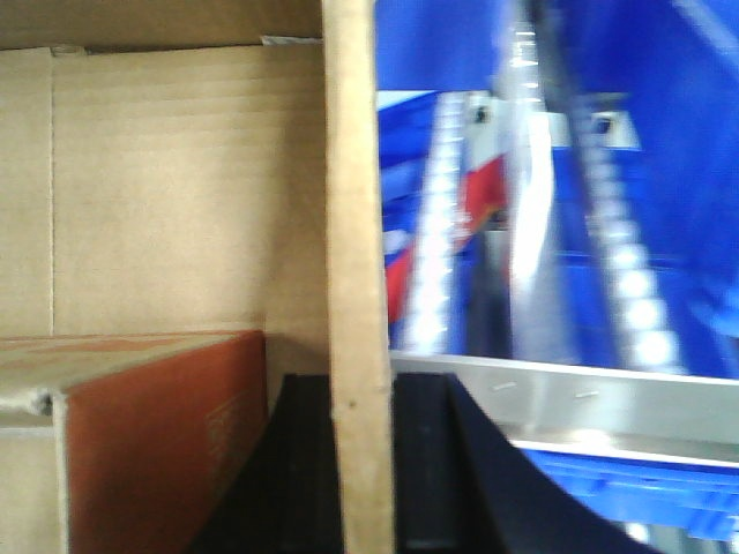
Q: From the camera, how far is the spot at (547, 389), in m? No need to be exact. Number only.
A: 0.37
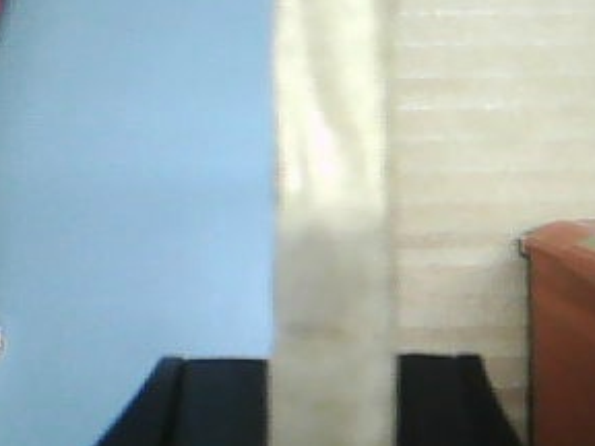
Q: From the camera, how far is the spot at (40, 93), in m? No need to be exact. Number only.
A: 1.08
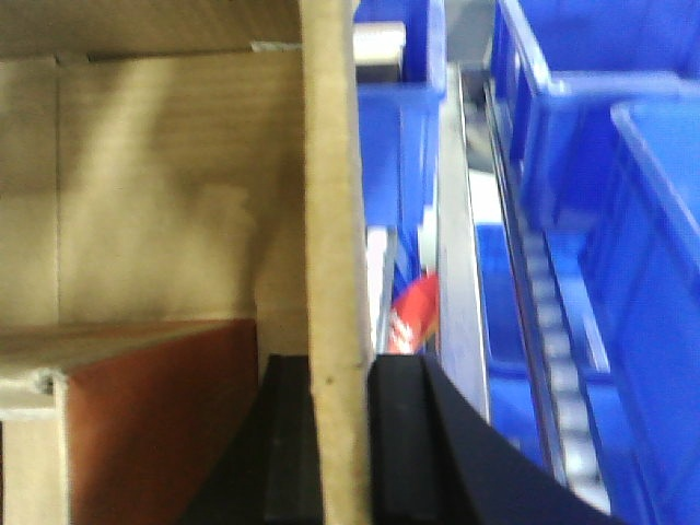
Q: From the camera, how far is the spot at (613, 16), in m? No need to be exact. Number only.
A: 0.82
